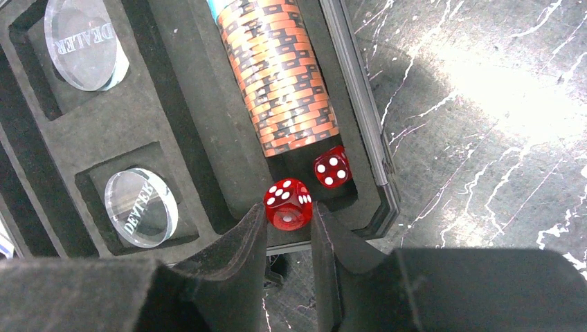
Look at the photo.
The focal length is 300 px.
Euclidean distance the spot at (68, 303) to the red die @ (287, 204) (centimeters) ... 10.8
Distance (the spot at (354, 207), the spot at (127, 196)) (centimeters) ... 15.8
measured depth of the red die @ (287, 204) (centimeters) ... 13.6
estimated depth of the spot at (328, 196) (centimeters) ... 17.0
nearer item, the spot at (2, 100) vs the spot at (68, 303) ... spot at (68, 303)
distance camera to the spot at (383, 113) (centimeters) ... 18.4
